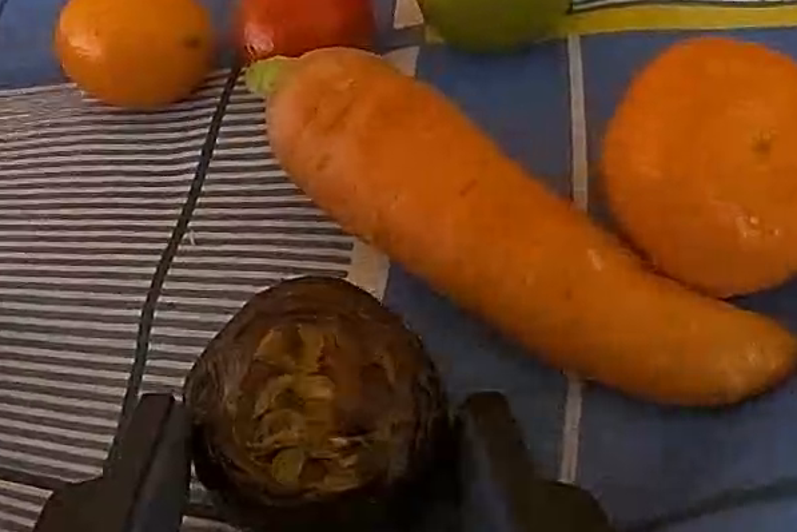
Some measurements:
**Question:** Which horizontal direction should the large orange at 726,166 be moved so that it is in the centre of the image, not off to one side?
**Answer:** Left

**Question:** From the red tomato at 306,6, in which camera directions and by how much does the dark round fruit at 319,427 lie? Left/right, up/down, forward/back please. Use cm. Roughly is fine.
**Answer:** Right: 0 centimetres, down: 7 centimetres, back: 6 centimetres

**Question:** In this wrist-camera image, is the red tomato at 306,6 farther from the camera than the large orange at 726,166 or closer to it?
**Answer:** Farther

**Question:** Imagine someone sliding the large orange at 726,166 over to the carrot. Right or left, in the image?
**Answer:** Left

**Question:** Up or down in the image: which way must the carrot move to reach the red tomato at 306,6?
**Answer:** Up

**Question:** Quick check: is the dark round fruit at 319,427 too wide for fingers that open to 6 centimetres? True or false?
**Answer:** False

